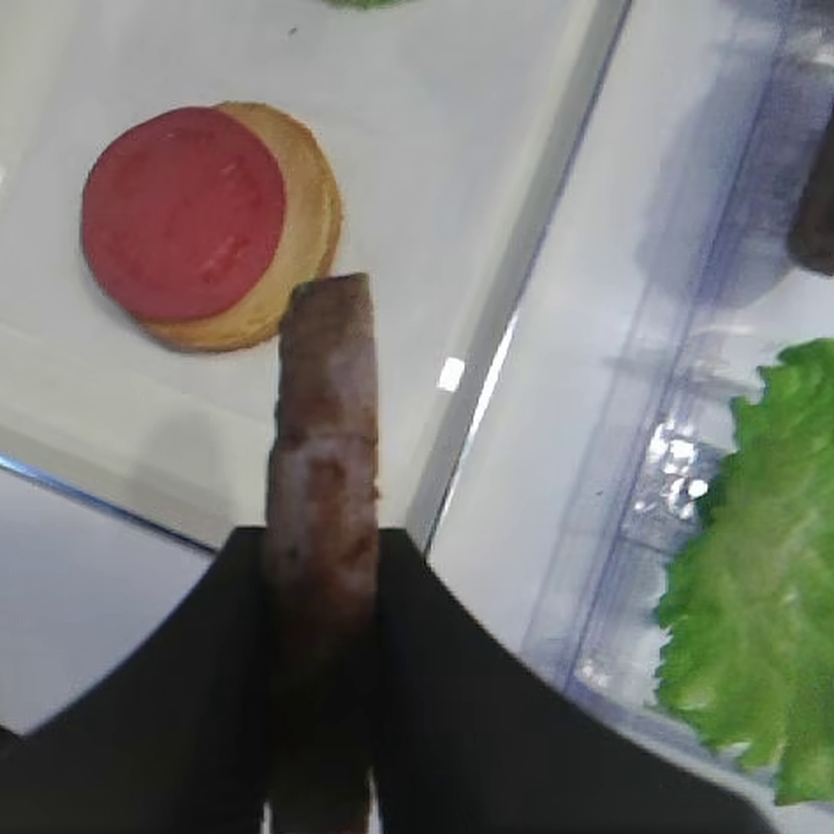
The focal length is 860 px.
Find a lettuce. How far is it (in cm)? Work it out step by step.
Position in the image: (773, 602)
Endpoints: (770, 368), (770, 766)
Apparent size = 766 - 368 = 398 px
Physical size ≈ 10.4 cm
Depth = focal length * physical size / apparent size = 860 * 10.4 / 398 = 22.5 cm
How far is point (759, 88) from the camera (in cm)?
30.5
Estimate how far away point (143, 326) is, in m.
0.340
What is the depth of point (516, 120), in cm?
32.2
